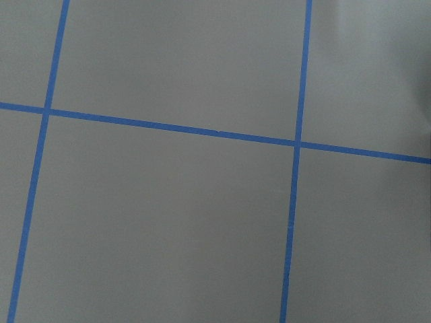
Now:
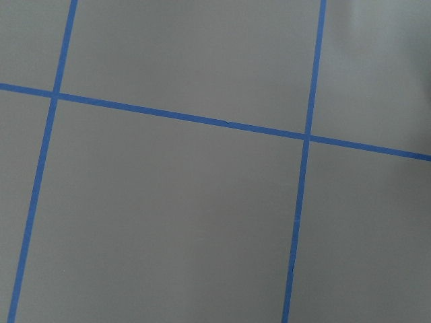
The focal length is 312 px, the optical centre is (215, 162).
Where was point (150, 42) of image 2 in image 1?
[139, 56]
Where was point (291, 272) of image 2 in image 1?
[287, 279]
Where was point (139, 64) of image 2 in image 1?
[128, 78]
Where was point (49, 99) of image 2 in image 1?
[40, 115]
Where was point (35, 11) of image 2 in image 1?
[25, 30]
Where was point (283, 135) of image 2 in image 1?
[274, 142]
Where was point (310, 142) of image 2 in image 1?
[301, 149]
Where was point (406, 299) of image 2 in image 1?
[402, 301]
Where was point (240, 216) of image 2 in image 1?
[234, 224]
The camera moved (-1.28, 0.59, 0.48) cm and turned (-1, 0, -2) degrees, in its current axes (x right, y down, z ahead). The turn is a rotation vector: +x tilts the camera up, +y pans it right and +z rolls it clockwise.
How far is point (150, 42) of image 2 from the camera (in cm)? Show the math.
Same point in image 1: (139, 56)
Lens distortion: small
With the camera's turn undone = (139, 56) rotated by (1, 0, 2) degrees = (142, 47)
Disparity in x = 142 - 150 = -8 px, too small to triangulate
Estimated depth ~ 49.7 cm
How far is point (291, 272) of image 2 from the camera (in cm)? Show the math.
Same point in image 1: (287, 279)
Lens distortion: small
With the camera's turn undone = (287, 279) rotated by (1, 0, 2) degrees = (283, 275)
Disparity in x = 283 - 291 = -8 px, too small to triangulate
Estimated depth ~ 49.2 cm
